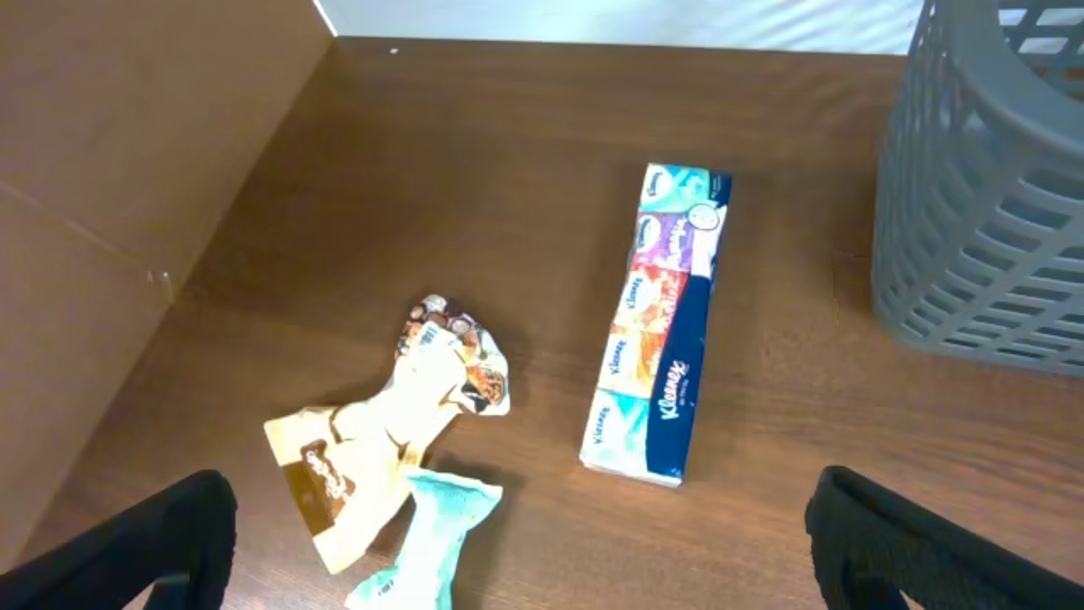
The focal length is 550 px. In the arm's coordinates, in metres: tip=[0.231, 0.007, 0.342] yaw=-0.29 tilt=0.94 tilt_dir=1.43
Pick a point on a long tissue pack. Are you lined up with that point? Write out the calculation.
Long tissue pack: pixel (637, 438)
Where the gripper would land, going straight down: (633, 568)
Error right in the picture ≈ 0.011 m
Error up in the picture ≈ 0.083 m
Picture right, in the arm's axes = (cos(yaw), sin(yaw)) = (cos(-0.29), sin(-0.29)) = (0.958, -0.286)
Picture up, in the arm's axes = (-sin(yaw), cos(yaw)) = (0.286, 0.958)
Move = error right * picture right + error up * picture up = 0.011 * (0.958, -0.286) + 0.083 * (0.286, 0.958) = (0.034, 0.076) m
New position = tip + move = (0.231, 0.007) + (0.034, 0.076) = (0.265, 0.083) m
Distance to move = sqrt(0.034^2 + 0.076^2) = 0.083 m
Lined up (within 0.02 m)? 0.083 >= 0.02, so no
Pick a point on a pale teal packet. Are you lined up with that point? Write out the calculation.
Pale teal packet: pixel (458, 500)
Where the gripper would land, going straight down: (633, 568)
Error right in the picture ≈ -0.132 m
Error up in the picture ≈ 0.047 m
Picture right, in the arm's axes = (cos(yaw), sin(yaw)) = (cos(-0.29), sin(-0.29)) = (0.958, -0.286)
Picture up, in the arm's axes = (-sin(yaw), cos(yaw)) = (0.286, 0.958)
Move = error right * picture right + error up * picture up = -0.132 * (0.958, -0.286) + 0.047 * (0.286, 0.958) = (-0.113, 0.083) m
New position = tip + move = (0.231, 0.007) + (-0.113, 0.083) = (0.118, 0.090) m
Distance to move = sqrt((-0.113)^2 + 0.083^2) = 0.140 m
Lined up (within 0.02 m)? 0.140 >= 0.02, so no
